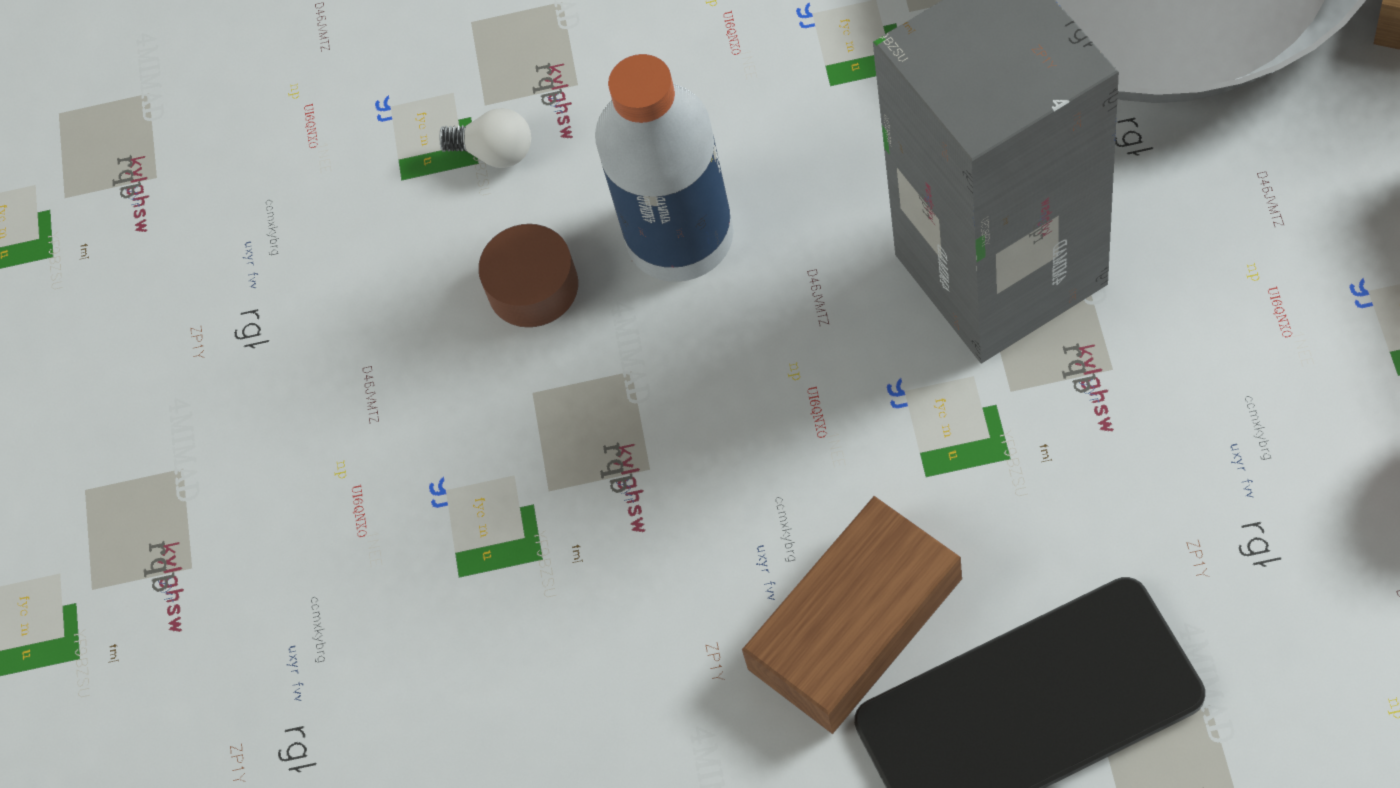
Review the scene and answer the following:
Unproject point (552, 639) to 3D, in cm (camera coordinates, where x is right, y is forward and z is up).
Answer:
(-7.1, 119.9, -11.9)

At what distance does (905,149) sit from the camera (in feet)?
3.757

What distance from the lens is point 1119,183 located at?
1.272 meters

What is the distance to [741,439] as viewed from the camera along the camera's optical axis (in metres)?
1.234

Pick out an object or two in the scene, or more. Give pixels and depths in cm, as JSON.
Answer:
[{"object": "phone", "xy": [1036, 698], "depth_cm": 114.8}, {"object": "bulb", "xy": [490, 138], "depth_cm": 129.7}]

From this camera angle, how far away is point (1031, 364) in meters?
1.233

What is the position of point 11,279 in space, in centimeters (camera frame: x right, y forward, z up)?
(-36.9, 132.9, 6.1)

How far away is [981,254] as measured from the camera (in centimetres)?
114.0

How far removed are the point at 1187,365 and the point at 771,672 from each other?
26.2 centimetres

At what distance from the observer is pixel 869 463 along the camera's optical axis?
1.220 metres

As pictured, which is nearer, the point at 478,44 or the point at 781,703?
the point at 781,703

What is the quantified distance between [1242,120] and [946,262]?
201 millimetres

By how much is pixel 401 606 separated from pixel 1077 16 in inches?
18.58

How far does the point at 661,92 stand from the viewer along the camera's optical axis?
1158 millimetres

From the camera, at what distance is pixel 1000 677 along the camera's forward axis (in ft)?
3.787

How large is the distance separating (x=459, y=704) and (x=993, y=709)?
25.5cm

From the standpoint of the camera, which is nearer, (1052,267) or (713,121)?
(1052,267)

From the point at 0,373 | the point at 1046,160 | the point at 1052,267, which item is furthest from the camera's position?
the point at 0,373
